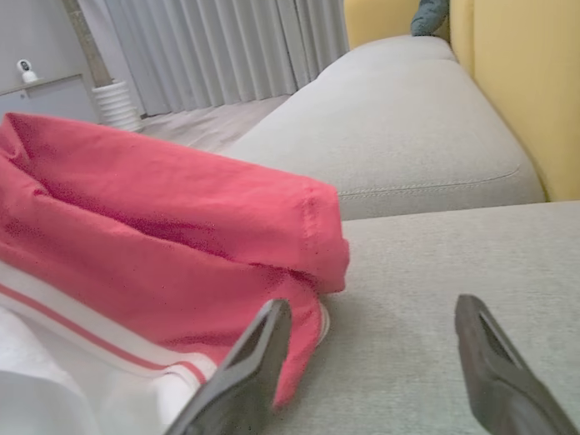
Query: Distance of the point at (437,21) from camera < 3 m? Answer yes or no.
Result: Yes.
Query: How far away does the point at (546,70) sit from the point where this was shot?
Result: Approximately 0.52 m.
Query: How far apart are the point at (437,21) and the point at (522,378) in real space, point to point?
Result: Approximately 2.35 m.
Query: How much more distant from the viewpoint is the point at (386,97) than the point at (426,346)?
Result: Approximately 0.68 m.
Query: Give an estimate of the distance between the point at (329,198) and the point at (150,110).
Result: Approximately 4.37 m.
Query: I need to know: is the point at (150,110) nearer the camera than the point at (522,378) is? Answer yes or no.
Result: No.
